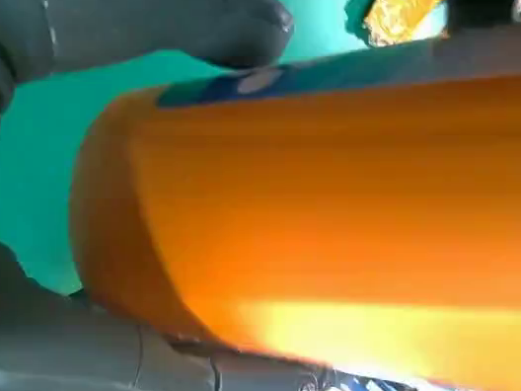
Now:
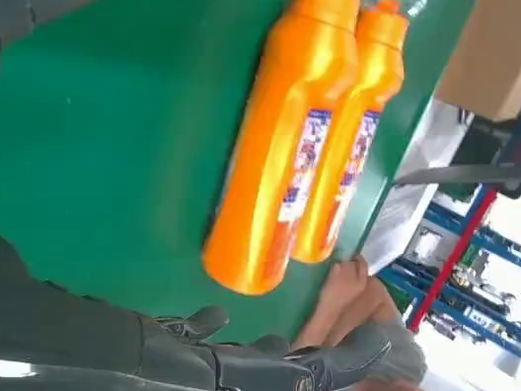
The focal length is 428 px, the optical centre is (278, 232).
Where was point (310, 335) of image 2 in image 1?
out of view
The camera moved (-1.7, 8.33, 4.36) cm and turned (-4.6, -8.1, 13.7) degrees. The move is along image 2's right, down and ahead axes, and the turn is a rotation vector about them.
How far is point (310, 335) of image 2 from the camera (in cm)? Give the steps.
Same point in image 1: out of view, so can't triangulate
Depth ≈ 82.0 cm
